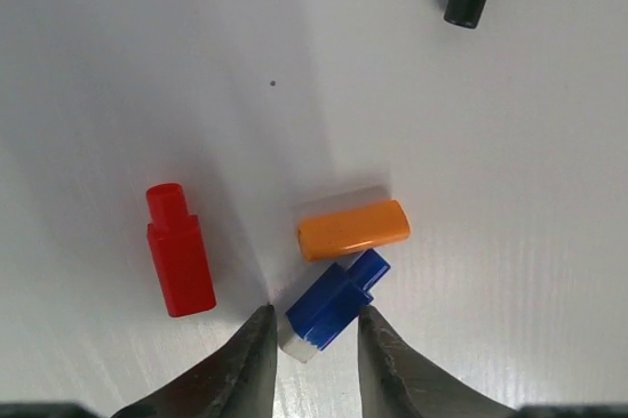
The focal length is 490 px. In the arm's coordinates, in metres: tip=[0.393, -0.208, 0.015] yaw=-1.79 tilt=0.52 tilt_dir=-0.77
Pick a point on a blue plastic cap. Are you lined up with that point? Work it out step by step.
Blue plastic cap: at (335, 304)
Spot straight below the gripper: (316, 315)
Offset right in the picture ≈ 0.004 m
Offset up in the picture ≈ 0.005 m
Picture right, in the arm's axes = (cos(yaw), sin(yaw)) = (cos(-1.79), sin(-1.79)) = (-0.217, -0.976)
Picture up, in the arm's axes = (-sin(yaw), cos(yaw)) = (0.976, -0.217)
Move = offset right · picture right + offset up · picture up = 0.004 · (-0.217, -0.976) + 0.005 · (0.976, -0.217) = (0.004, -0.005) m
New position = tip + move = (0.393, -0.208) + (0.004, -0.005) = (0.397, -0.213) m
Length of the move = √(0.004² + (-0.005)²) = 0.006 m
Lined up (within 0.02 m)? 0.006 < 0.02, so yes
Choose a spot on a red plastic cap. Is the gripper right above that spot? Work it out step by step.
Red plastic cap: at (179, 252)
Spot straight below the gripper: (316, 315)
Offset right in the picture ≈ -0.037 m
Offset up in the picture ≈ 0.029 m
Picture right, in the arm's axes = (cos(yaw), sin(yaw)) = (cos(-1.79), sin(-1.79)) = (-0.217, -0.976)
Picture up, in the arm's axes = (-sin(yaw), cos(yaw)) = (0.976, -0.217)
Move = offset right · picture right + offset up · picture up = -0.037 · (-0.217, -0.976) + 0.029 · (0.976, -0.217) = (0.036, 0.030) m
New position = tip + move = (0.393, -0.208) + (0.036, 0.030) = (0.429, -0.178) m
Length of the move = √(0.036² + 0.030²) = 0.047 m
Lined up (within 0.02 m)? 0.047 ≥ 0.02, so no
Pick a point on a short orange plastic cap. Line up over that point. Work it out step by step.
Short orange plastic cap: at (352, 230)
Spot straight below the gripper: (316, 315)
Offset right in the picture ≈ 0.009 m
Offset up in the picture ≈ 0.029 m
Picture right, in the arm's axes = (cos(yaw), sin(yaw)) = (cos(-1.79), sin(-1.79)) = (-0.217, -0.976)
Picture up, in the arm's axes = (-sin(yaw), cos(yaw)) = (0.976, -0.217)
Move = offset right · picture right + offset up · picture up = 0.009 · (-0.217, -0.976) + 0.029 · (0.976, -0.217) = (0.026, -0.015) m
New position = tip + move = (0.393, -0.208) + (0.026, -0.015) = (0.419, -0.223) m
Length of the move = √(0.026² + (-0.015)²) = 0.030 m
Lined up before the move (within 0.02 m)? 0.030 ≥ 0.02, so no
